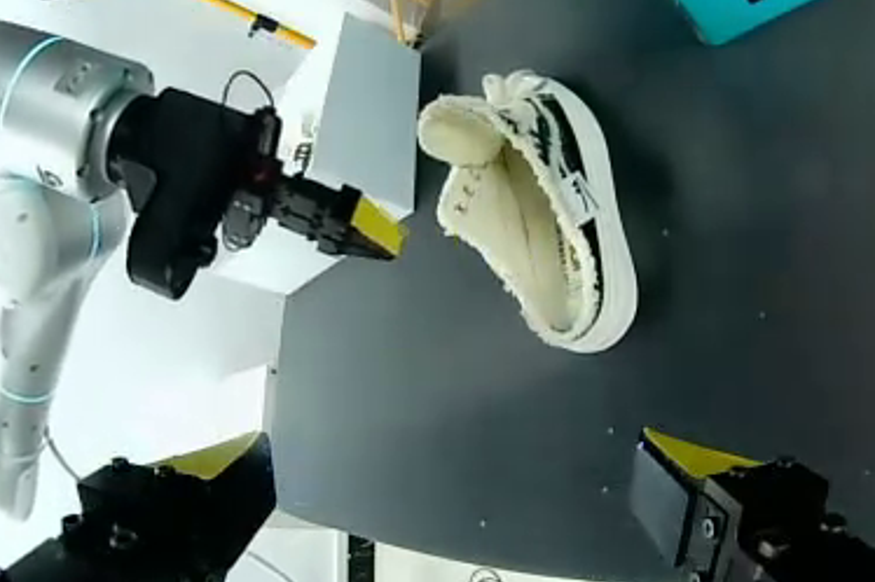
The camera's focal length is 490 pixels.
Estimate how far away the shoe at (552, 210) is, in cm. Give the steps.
Real size ≈ 12.3 cm
Edge pixels: (452, 235), (613, 196)
Size in pixels = √((613 - 452)² + (235 - 196)²) = 166 px
Depth = focal length × real size / size in pixels = 490 × 12.3 / 166 = 36.3 cm
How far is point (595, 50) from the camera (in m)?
0.42
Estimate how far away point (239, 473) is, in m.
0.09
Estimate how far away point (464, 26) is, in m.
0.63
